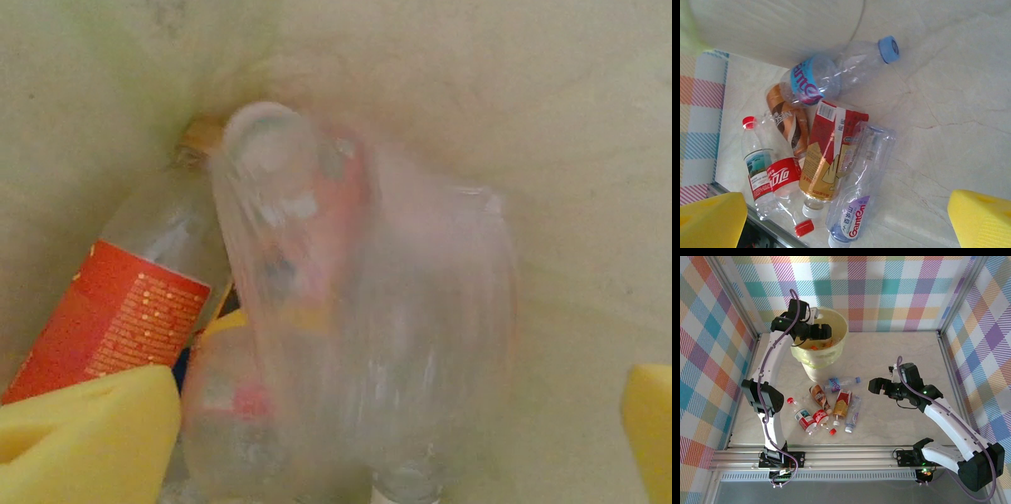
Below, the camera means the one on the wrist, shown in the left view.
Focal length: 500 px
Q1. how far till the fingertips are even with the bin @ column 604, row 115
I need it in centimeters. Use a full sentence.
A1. Along the tool axis, the bin @ column 604, row 115 sits beyond the tool tip by 8.3 cm.

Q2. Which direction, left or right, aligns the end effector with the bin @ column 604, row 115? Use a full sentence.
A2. From the hand's current position, the bin @ column 604, row 115 is to the right.

